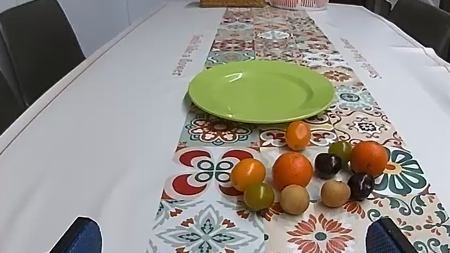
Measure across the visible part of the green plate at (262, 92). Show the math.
Actual size ≈ 21.7 cm
Edges: (188, 92), (334, 92)
Size in pixels = 334 - 188 = 146 px
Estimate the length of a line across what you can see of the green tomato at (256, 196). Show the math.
Actual size ≈ 2.8 cm
Edges: (243, 199), (274, 194)
Size in pixels = √((274 - 243)² + (199 - 194)²) = 31 px
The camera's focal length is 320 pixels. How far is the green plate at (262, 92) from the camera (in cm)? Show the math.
Distance from the camera = focal length × actual size / size in pixels = 320 × 21.7 / 146 = 47.6 cm
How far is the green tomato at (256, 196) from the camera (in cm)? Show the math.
Distance from the camera = focal length × actual size / size in pixels = 320 × 2.8 / 31 = 28.9 cm
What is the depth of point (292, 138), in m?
0.364
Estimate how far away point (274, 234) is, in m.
0.267
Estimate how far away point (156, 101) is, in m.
0.496
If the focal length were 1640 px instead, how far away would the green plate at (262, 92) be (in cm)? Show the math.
Distance from the camera = focal length × actual size / size in pixels = 1640 × 21.7 / 146 = 243.8 cm
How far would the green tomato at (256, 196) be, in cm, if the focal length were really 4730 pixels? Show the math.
Distance from the camera = focal length × actual size / size in pixels = 4730 × 2.8 / 31 = 427.2 cm
